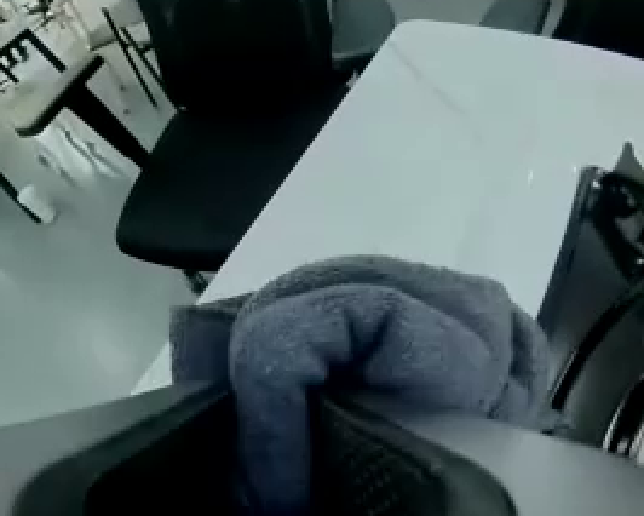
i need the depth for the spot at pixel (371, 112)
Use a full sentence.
In camera coordinates, the spot at pixel (371, 112) has a depth of 30.9 centimetres.

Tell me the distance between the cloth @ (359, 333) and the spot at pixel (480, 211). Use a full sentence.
The distance from the cloth @ (359, 333) to the spot at pixel (480, 211) is 18.0 centimetres.

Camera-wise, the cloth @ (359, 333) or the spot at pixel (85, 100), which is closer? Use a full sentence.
In the comparison between the cloth @ (359, 333) and the spot at pixel (85, 100), the closer to the camera is the cloth @ (359, 333).

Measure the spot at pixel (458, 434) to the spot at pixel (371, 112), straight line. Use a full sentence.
The straight-line distance between the spot at pixel (458, 434) and the spot at pixel (371, 112) is 28.6 centimetres.

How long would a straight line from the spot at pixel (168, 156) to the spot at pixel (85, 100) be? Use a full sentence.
Taking depth into account, the spot at pixel (168, 156) and the spot at pixel (85, 100) are 22.6 centimetres apart.

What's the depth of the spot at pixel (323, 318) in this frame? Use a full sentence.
The estimated depth of the spot at pixel (323, 318) from the camera is 10.0 centimetres.

